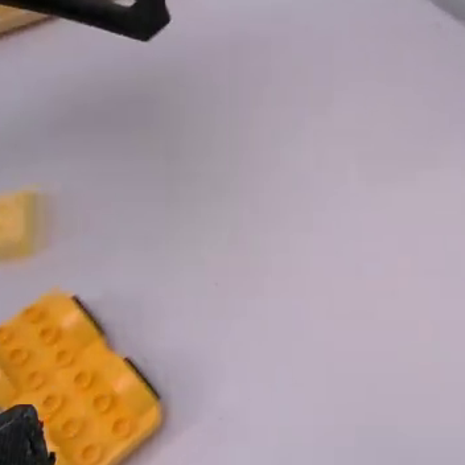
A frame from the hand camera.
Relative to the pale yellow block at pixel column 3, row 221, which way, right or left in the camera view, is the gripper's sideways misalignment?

right

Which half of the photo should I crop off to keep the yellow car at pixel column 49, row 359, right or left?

right

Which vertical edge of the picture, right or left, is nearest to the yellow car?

left

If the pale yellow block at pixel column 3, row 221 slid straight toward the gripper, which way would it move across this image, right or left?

right

